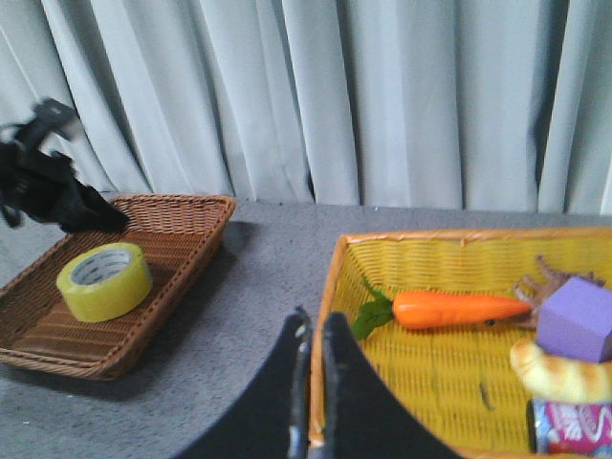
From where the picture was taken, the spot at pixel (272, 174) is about 31.1 inches away.
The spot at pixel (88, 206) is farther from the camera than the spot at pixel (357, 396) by 16.9 inches.
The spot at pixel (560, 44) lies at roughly 22.5 inches from the camera.
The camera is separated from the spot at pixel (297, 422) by 3.3 inches.
